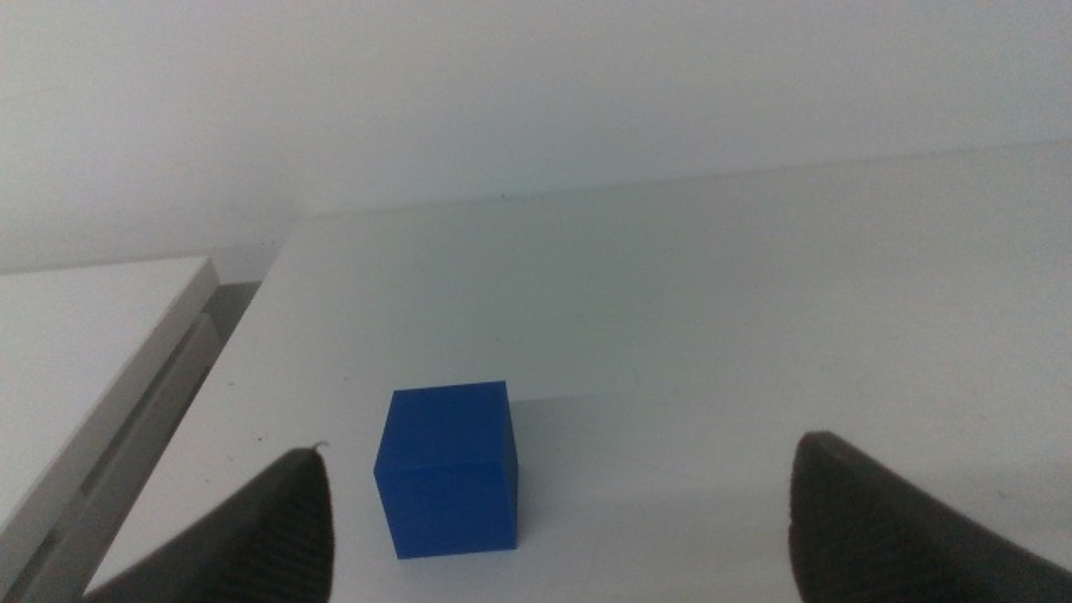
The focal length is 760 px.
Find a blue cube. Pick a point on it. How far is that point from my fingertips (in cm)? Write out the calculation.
Where the fingertips would meet: at (560, 499), depth ~ 11.9 cm
Blue cube: at (448, 466), depth ~ 28.6 cm
Forward = object depth - fingertip depth = 28.6 - 11.9 = 16.7 cm
Right of the fingertips ~ -3.7 cm
Down from the fingertips ~ 3.1 cm
Straight-line distance = sqrt(forward**2 + right**2 + down**2) = sqrt(16.7**2 + (-3.7)**2 + 3.1**2) = 17.4 cm
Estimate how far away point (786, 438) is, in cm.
35.5
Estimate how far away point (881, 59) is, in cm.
56.9
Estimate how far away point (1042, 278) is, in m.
0.446
